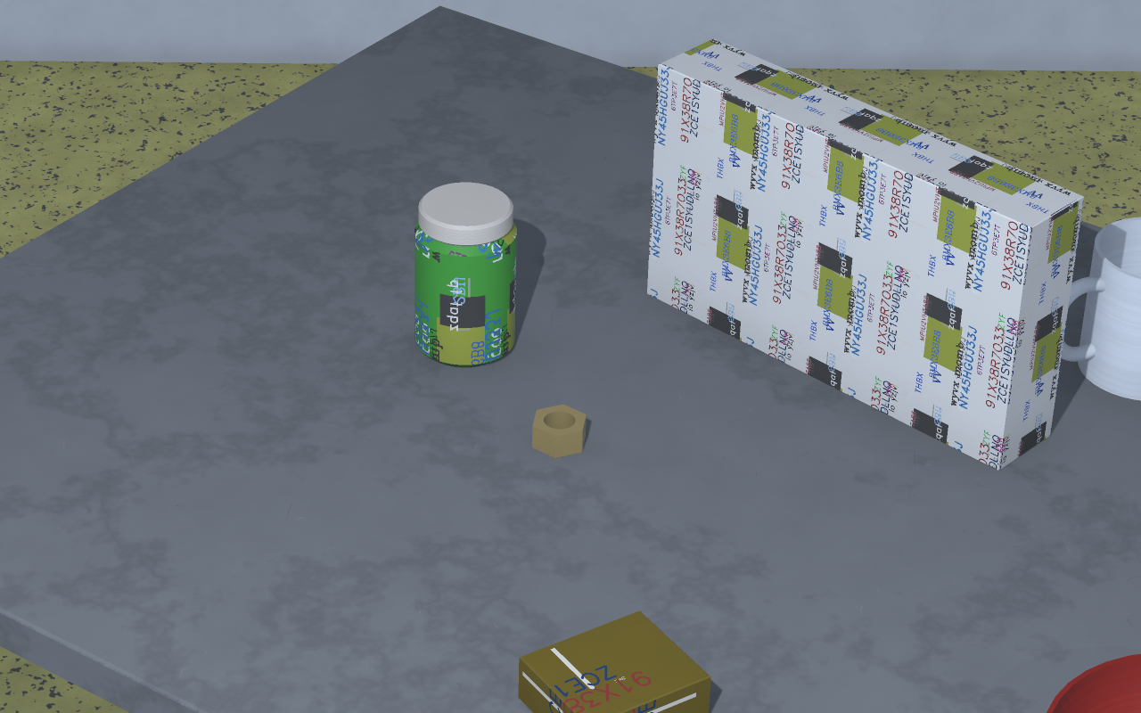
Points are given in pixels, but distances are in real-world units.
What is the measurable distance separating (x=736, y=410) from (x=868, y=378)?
0.088m

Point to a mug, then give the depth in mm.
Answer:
(1112, 312), 1859 mm

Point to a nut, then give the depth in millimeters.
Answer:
(559,430), 1801 millimeters

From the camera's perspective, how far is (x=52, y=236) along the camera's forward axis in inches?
79.54

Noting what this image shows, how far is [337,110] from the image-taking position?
219.3 cm

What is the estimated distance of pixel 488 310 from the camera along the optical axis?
1.864m

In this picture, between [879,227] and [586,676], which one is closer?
[586,676]

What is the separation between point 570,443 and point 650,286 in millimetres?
204

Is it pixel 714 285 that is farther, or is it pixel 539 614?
pixel 714 285

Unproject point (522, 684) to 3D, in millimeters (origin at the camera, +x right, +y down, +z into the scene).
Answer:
(-27, 184, 1594)

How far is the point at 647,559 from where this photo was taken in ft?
5.636

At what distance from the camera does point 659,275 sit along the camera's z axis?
1.959 metres

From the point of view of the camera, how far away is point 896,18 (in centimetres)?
387.3

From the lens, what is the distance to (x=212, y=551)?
1.713m

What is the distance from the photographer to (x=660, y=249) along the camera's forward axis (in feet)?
6.391

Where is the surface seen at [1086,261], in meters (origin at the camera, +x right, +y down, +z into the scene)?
(0.368, -0.068, 2.030)

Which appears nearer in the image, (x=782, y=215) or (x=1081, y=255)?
(x=782, y=215)

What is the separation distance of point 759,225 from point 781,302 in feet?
0.178

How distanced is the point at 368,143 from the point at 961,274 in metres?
0.563
